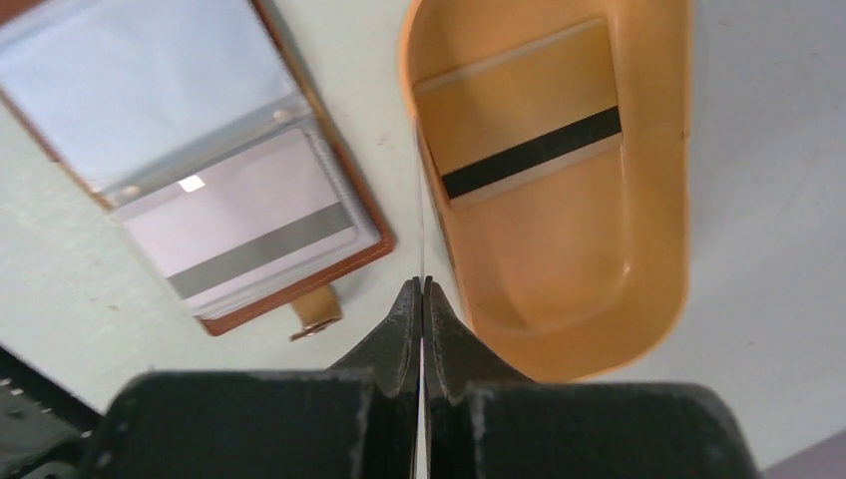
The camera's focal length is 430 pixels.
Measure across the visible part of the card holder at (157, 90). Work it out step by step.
Actual size ~ 10.4 cm
Edges: (82, 186), (303, 72)
Apparent size = sqrt((303 - 82)**2 + (186 - 72)**2) = 249 px
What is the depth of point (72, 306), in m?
0.203
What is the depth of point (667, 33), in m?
0.168
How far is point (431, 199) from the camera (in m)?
0.202
